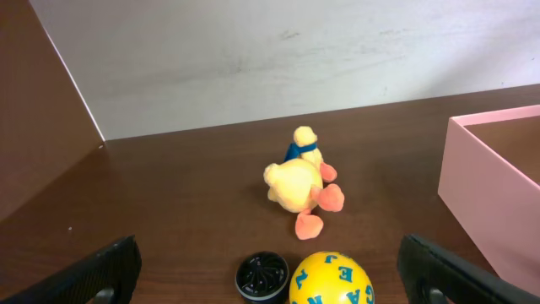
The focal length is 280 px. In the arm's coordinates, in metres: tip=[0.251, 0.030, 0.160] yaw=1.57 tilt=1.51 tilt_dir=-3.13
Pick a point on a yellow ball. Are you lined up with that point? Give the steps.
Yellow ball: pixel (331, 279)
Where the gripper would land, going straight down: below the picture
Gap right in the picture: about 0.026 m
Gap up in the picture: about 0.067 m
Picture right, in the arm's axes = (cos(yaw), sin(yaw)) = (cos(1.57), sin(1.57)) = (0.001, 1.000)
Picture up, in the arm's axes = (-sin(yaw), cos(yaw)) = (-1.000, 0.001)
Move = gap right * picture right + gap up * picture up = 0.026 * (0.001, 1.000) + 0.067 * (-1.000, 0.001) = (-0.067, 0.026) m
Goal = tip + move = (0.251, 0.030) + (-0.067, 0.026) = (0.184, 0.056) m
Distance to move = sqrt((-0.067)^2 + 0.026^2) = 0.072 m
Lined up (within 0.02 m)? 0.072 >= 0.02, so no
